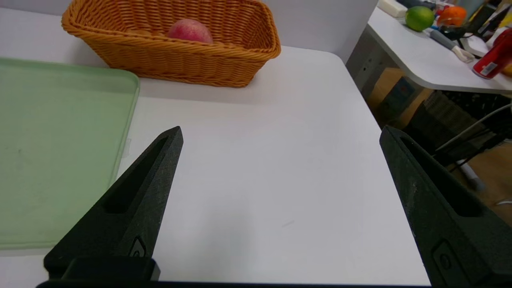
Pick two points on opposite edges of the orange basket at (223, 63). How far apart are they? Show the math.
Actual size ≈ 26.7 cm
Edges: (86, 43), (279, 43)
Size in the image = 279 − 86 = 193 px
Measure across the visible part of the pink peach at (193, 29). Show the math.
Actual size ≈ 5.7 cm
Edges: (171, 27), (209, 32)
Size in the image = √((209 − 171)² + (32 − 27)²) = 38 px
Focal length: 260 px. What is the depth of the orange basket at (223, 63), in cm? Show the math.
Depth = focal length × actual size / size in the image = 260 × 26.7 / 193 = 36.0 cm
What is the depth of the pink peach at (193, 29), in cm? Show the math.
Depth = focal length × actual size / size in the image = 260 × 5.7 / 38 = 39.0 cm
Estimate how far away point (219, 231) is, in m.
0.281
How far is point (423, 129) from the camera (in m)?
1.402
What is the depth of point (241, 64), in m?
0.384
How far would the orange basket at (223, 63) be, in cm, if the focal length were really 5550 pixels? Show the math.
Depth = focal length × actual size / size in the image = 5550 × 26.7 / 193 = 767.8 cm
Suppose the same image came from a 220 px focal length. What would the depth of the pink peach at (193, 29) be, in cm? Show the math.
Depth = focal length × actual size / size in the image = 220 × 5.7 / 38 = 33.0 cm
